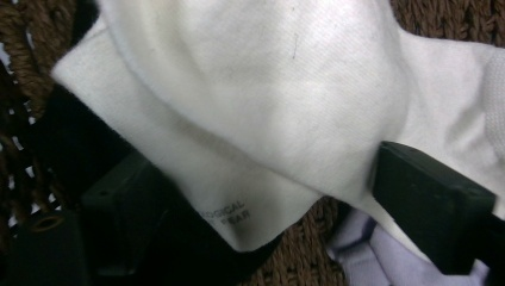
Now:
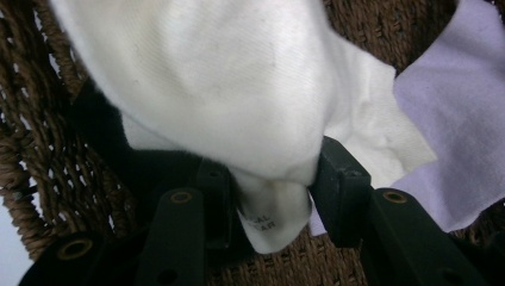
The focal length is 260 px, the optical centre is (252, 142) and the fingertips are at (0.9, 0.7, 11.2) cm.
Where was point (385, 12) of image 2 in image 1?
[478, 5]
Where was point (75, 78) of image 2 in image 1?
[34, 74]
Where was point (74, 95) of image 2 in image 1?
[33, 100]
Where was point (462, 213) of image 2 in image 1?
out of view
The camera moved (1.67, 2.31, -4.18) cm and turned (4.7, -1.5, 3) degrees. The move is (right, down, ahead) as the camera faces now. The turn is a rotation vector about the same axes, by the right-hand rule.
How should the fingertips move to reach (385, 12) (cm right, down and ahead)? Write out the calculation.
Match in image 1: (478, 5)
Lens distortion: small
Corrected for the turn = (478, 5) rotated by (-4.7, 1.5, -3) degrees = (474, 17)
Disparity in x = 474 - 385 = 89 px
Pixels from centre = 474 - 252 = 222 px
Depth = (focal length × move right - pixels from centre × move ahead) / disparity = (260 × 1.67 - 222 × (-4.18)) / 89 = (434.2 - (-927.96)) / 89 = 1362.16 / 89 = 15.3 cm
Right of the camera ≈ 7.9 cm
Down from the camera ≈ -7.8 cm
Offset = (right, down, depth) - fingertips = (7.9, -7.8, 15.3) - (0.9, 0.7, 11.2) = (7.0, -8.5, 4.1) cm
Between the fingers? no
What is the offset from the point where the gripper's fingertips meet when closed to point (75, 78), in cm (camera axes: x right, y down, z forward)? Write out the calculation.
Match in image 1: (34, 74)
Lens distortion: small
Corrected for the turn = (34, 74) rotated by (-4.7, 1.5, -3) degrees = (46, 108)
Disparity in y = 108 - 78 = 30 px
Pixels from centre = 108 - 142 = -34 px
Depth = (focal length × move down - pixels from centre × move ahead) / disparity = (260 × 2.31 - (-34) × (-4.18)) / 30 = (600.6 - 142.12) / 30 = 458.48 / 30 = 15.3 cm
Right of the camera = (x - centre x) × depth / focal length = (75 - 252) × 15.3 / 260 = -10.4 cm
Down from the camera = (y - centre y) × depth / focal length = (78 - 142) × 15.3 / 260 = -3.8 cm
Offset = (right, down, depth) - fingertips = (-10.4, -3.8, 15.3) - (0.9, 0.7, 11.2) = (-11.3, -4.5, 4.1) cm
Between the fingers? no
